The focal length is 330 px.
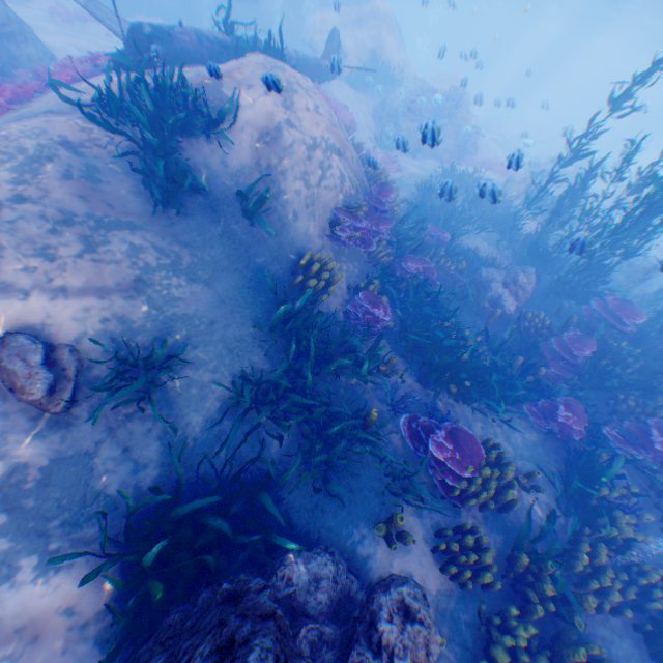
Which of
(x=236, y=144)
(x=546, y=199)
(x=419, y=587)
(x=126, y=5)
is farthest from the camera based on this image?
(x=126, y=5)

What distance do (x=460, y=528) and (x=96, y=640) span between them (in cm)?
498

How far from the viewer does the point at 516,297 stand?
11016 millimetres

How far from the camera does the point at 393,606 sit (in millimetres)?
3699

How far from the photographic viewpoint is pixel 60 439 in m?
4.66

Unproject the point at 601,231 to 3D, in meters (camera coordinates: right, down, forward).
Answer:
(7.85, -2.91, 9.64)

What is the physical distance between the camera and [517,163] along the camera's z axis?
699cm

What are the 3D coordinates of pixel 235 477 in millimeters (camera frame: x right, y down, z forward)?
(-1476, 2242, 5105)

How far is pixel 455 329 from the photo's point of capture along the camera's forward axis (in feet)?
29.6

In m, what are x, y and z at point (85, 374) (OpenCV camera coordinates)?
(-3.76, 0.66, 5.07)

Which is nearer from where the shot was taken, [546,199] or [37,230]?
[37,230]

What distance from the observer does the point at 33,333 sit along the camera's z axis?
4844 millimetres

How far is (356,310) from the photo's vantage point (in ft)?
26.2

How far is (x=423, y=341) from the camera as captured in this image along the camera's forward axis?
309 inches

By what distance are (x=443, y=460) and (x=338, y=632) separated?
123 inches

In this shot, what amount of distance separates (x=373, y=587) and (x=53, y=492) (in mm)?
4250

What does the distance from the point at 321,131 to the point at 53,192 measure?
5.88 metres

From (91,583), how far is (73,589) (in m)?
0.17

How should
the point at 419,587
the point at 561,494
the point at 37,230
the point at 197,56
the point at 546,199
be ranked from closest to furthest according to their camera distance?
the point at 419,587 < the point at 37,230 < the point at 561,494 < the point at 197,56 < the point at 546,199

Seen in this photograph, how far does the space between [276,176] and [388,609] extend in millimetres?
8072

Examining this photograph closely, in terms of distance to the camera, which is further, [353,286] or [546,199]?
[546,199]

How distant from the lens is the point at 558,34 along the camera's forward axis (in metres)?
61.4

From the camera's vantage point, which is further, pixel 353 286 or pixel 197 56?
pixel 197 56
